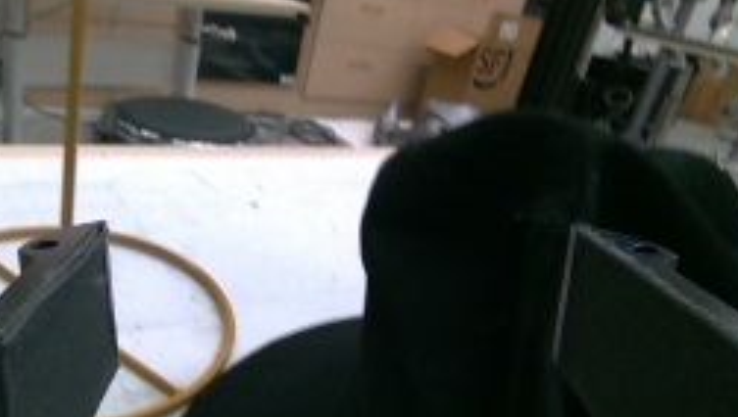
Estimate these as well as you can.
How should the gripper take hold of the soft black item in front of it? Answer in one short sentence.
It should pinch a fold of the fabric gently and lift slowly so it doesn't snag.
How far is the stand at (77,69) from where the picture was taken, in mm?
236 mm.
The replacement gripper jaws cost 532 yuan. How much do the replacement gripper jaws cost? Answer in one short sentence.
They cost 532 yuan.
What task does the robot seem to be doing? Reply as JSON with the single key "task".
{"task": "handling a soft black fabric item near a gold-coloured wire stand"}
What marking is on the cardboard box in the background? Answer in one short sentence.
It has the dark letters "SF" printed on it with a round outline.
